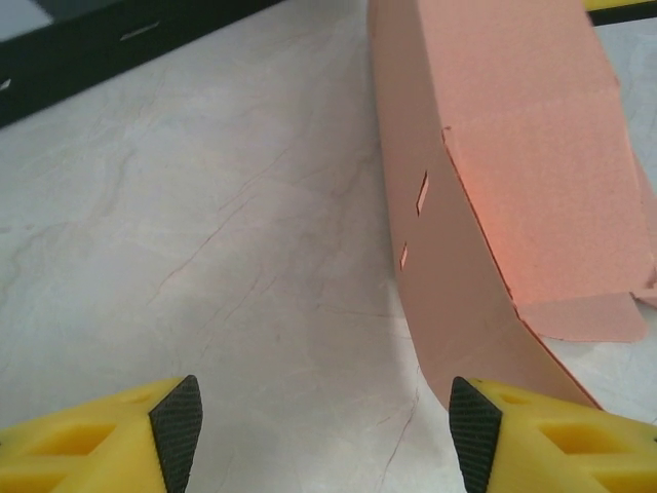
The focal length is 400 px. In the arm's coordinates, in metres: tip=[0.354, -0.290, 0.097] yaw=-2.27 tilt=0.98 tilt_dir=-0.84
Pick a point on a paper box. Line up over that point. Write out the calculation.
Paper box: at (520, 200)
Where the gripper would land: (286, 430)
Error right in the image ≈ 0.044 m
Error up in the image ≈ 0.044 m
Image right, in the arm's axes = (cos(yaw), sin(yaw)) = (cos(-2.27), sin(-2.27)) = (-0.644, -0.765)
Image up, in the arm's axes = (-sin(yaw), cos(yaw)) = (0.765, -0.644)
Move = error right * image right + error up * image up = 0.044 * (-0.644, -0.765) + 0.044 * (0.765, -0.644) = (0.005, -0.062) m
New position = tip + move = (0.354, -0.290) + (0.005, -0.062) = (0.359, -0.352) m
Distance to move = sqrt(0.005^2 + (-0.062)^2) = 0.062 m
Lined up before moving (within 0.02 m)? 0.062 >= 0.02, so no
